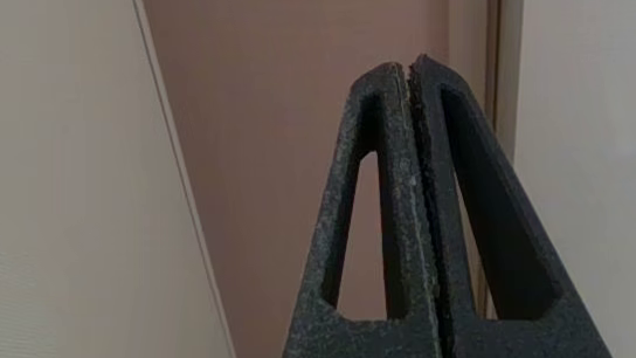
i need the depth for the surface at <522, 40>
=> Maybe 618 mm.
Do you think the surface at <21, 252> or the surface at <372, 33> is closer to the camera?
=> the surface at <21, 252>
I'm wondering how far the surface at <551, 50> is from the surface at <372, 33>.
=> About 155 mm.
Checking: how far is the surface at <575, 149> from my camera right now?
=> The surface at <575, 149> sits about 696 mm away.
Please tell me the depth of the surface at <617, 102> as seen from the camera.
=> That's 666 mm.
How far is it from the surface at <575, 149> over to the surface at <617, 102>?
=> Roughly 58 mm in a straight line.
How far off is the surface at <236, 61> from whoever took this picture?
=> The depth is 683 mm.
